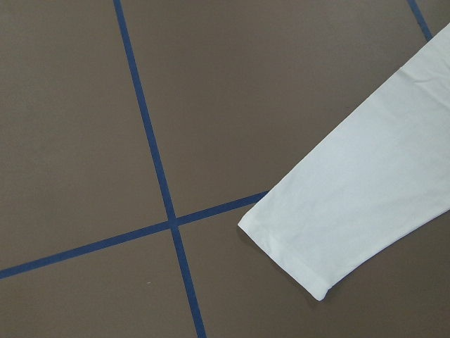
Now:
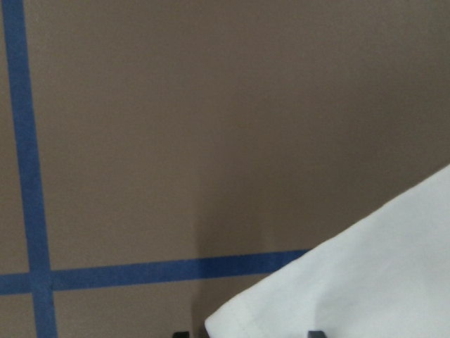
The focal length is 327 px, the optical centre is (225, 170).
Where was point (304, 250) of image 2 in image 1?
[268, 189]
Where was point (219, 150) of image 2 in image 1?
[228, 160]
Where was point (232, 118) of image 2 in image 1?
[230, 148]
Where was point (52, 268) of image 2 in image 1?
[176, 217]
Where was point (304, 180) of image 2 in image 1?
[261, 163]
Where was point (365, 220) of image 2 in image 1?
[287, 172]
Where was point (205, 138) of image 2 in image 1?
[222, 157]
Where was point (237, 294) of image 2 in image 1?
[247, 211]
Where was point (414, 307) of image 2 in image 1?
[315, 200]
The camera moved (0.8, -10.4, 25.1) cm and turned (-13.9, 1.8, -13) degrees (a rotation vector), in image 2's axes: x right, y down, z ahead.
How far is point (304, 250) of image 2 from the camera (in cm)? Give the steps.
Same point in image 1: (268, 189)
Lens distortion: small
Corrected for the turn = (268, 189) rotated by (13.9, -1.8, 13) degrees = (262, 118)
Shift in y = 118 - 250 = -132 px
Pixels from centre = 118 - 170 = -52 px
Depth = (focal length × move down - pixels from centre × move ahead) / shift = (327 × (-10.4) - (-52) × 25.1) / (-132) = (-3400.8 - (-1305.2)) / (-132) = -2095.6 / (-132) = 15.9 cm
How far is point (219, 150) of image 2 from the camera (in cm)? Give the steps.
Same point in image 1: (228, 160)
Lens distortion: small
Corrected for the turn = (228, 160) rotated by (13.9, -1.8, 13) degrees = (229, 79)
Shift in y = 79 - 150 = -71 px
Pixels from centre = 79 - 170 = -91 px
Depth = (focal length × move down - pixels from centre × move ahead) / shift = (327 × (-10.4) - (-91) × 25.1) / (-71) = (-3400.8 - (-2284.1)) / (-71) = -1116.7 / (-71) = 15.7 cm
